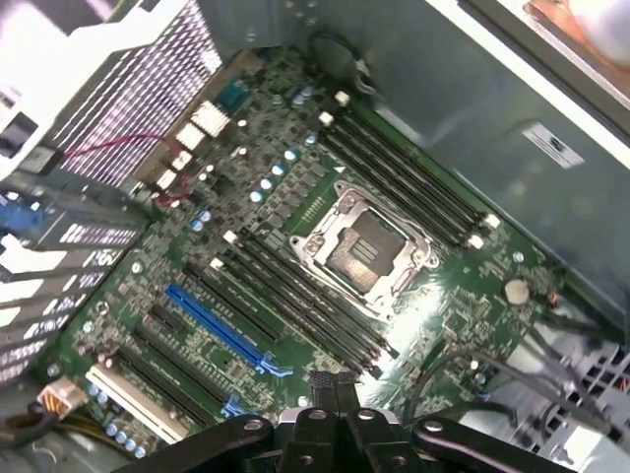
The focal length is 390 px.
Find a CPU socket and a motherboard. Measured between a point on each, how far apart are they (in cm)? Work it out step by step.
CPU socket: pixel (361, 250), depth ≈ 30.3 cm
Motherboard: pixel (309, 245), depth ≈ 29.9 cm
Offset across the image ≈ 4.1 cm
Depth offset = 30.3 - 29.9 = 0.4 cm
Distance = √(offset across the image² + depth offset²) = √(4.1² + 0.4²) = 4.1 cm
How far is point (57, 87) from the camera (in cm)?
15.2
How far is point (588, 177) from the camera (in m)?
0.20
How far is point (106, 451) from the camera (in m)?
0.28
